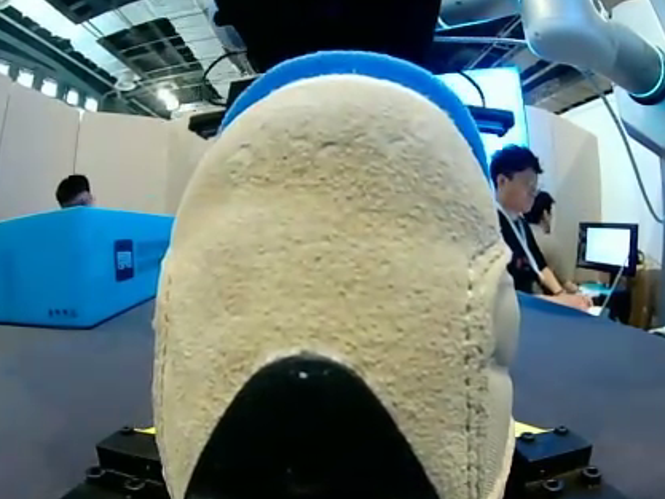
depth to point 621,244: 1.70 m
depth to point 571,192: 2.17 m
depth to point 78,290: 0.31 m
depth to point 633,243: 1.59 m
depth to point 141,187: 2.43 m
